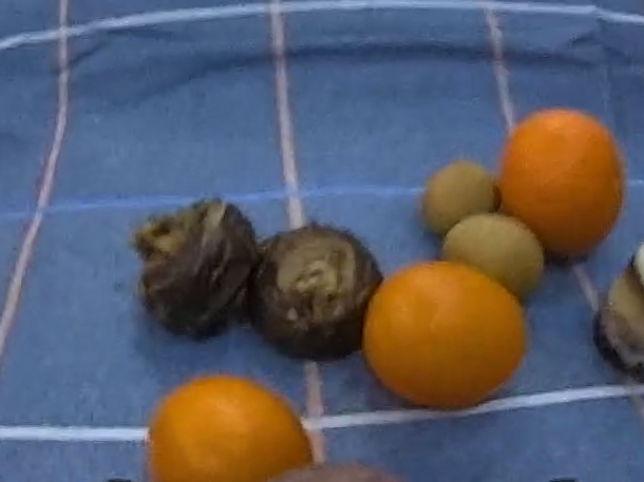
To crop this photo so the smaller orange at column 561, row 161 is cut out but the large orange at column 443, row 332 stays in, which side should be trimmed: right or left?
Right
To centre the smaller orange at column 561, row 161 in the photo, should the camera be panned left or right?
Right
